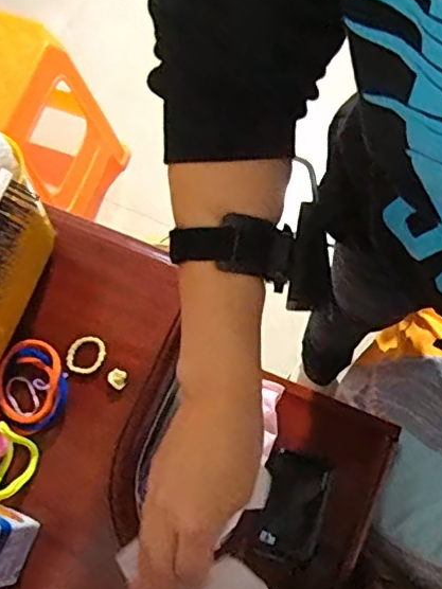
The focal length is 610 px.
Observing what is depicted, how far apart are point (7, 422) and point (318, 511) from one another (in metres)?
0.360

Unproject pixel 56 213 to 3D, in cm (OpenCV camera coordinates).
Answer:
(-13.8, -6.7, 51.6)

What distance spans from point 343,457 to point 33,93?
80.0 centimetres

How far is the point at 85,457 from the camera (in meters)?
0.463

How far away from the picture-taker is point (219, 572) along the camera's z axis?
40.3cm

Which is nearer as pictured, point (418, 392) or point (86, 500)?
point (86, 500)

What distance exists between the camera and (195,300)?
38.5 centimetres

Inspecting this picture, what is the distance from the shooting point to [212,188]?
1.234 feet

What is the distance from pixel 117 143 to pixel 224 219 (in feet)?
3.508

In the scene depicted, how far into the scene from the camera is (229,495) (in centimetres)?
37.9

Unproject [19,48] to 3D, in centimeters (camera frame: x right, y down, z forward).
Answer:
(-35.5, -43.3, 109.7)

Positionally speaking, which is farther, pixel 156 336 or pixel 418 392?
pixel 418 392

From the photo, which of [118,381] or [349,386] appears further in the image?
[349,386]

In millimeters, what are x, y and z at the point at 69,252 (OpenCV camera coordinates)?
(-129, -35, 522)

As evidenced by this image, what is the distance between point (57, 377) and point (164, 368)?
8.3 cm

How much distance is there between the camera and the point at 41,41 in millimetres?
1093

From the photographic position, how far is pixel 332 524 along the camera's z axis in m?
0.654

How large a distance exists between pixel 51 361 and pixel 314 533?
0.353m

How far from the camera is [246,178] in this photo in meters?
0.375

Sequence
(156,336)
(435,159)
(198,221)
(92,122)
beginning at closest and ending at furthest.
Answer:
(435,159) → (198,221) → (156,336) → (92,122)

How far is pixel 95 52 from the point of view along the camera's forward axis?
62.35 inches

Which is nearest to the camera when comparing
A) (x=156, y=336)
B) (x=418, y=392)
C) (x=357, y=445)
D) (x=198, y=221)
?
(x=198, y=221)

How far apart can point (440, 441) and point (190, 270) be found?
530mm
